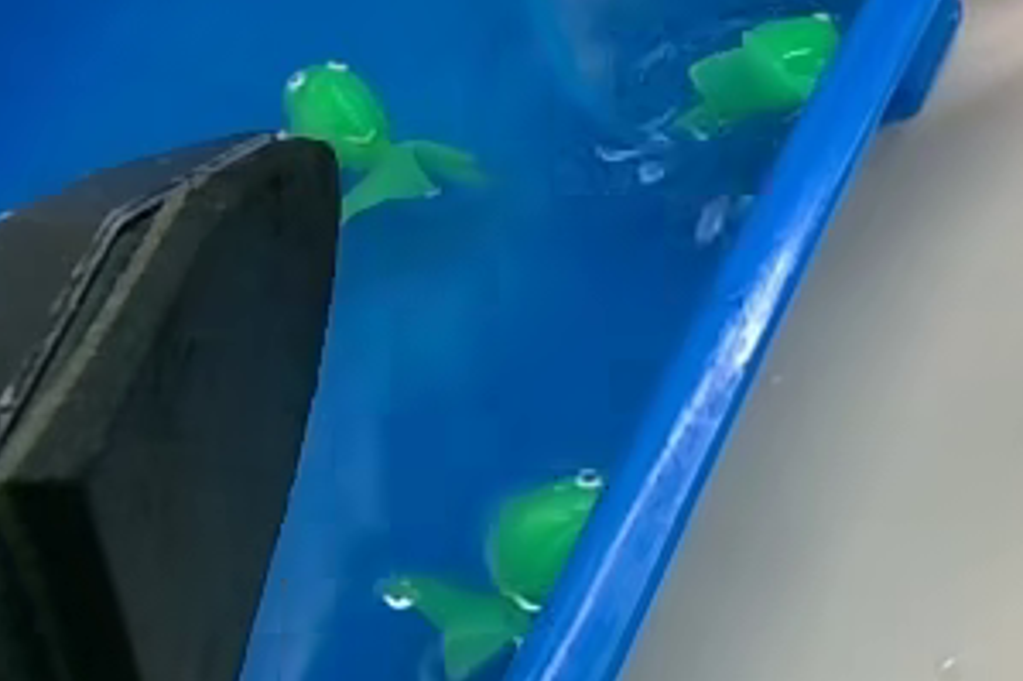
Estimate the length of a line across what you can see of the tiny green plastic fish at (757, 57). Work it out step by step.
Actual size ≈ 1.6 cm
Endpoints: (752, 28), (769, 112)
Size in the image = sqrt((769 - 752)^2 + (112 - 28)^2) = 86 px
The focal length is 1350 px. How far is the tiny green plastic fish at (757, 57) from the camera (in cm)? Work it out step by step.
Depth = focal length * actual size / size in the image = 1350 * 1.6 / 86 = 25.1 cm
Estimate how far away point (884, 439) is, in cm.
24.4
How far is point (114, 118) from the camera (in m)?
0.25
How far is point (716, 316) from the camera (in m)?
0.17
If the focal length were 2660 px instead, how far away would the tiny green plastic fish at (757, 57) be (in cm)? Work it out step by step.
Depth = focal length * actual size / size in the image = 2660 * 1.6 / 86 = 49.5 cm
